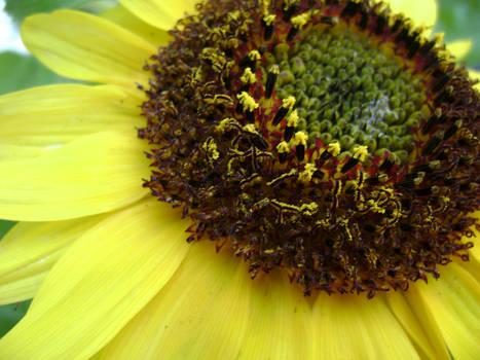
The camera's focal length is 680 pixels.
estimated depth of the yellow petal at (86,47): 18 centimetres
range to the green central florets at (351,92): 17 centimetres
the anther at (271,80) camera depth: 17 centimetres
